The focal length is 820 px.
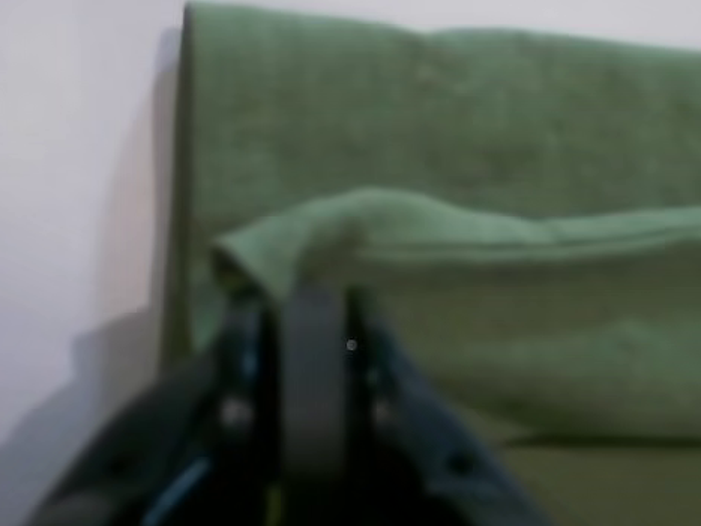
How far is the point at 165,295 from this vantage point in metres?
0.166

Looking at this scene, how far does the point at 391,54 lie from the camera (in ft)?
0.532

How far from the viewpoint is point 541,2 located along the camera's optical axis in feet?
0.615

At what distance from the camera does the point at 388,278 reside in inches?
6.03

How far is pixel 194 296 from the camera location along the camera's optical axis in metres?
0.153

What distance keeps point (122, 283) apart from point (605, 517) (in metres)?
0.110

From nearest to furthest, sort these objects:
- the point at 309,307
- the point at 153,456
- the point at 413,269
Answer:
the point at 153,456, the point at 309,307, the point at 413,269

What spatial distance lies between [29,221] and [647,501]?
0.454ft

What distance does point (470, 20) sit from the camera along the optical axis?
18.5cm

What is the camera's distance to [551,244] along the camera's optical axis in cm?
15.9

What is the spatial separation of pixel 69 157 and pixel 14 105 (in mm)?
15

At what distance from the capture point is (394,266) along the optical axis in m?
0.153

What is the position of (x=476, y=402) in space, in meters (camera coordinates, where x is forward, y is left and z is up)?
(0.157, -0.024, -0.027)

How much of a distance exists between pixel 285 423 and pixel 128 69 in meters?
0.101

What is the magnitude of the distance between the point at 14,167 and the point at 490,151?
95 millimetres

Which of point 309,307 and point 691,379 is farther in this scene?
point 691,379

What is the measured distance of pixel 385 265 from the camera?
0.152 m

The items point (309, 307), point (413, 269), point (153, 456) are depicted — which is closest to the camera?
point (153, 456)

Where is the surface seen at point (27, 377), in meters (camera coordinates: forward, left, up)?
(0.162, 0.067, -0.024)

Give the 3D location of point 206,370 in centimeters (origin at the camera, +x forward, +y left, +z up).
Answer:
(10.0, 1.8, -1.3)

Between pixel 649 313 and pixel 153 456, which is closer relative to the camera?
pixel 153 456

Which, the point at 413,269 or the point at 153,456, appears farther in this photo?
the point at 413,269

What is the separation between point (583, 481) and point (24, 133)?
13.4 cm
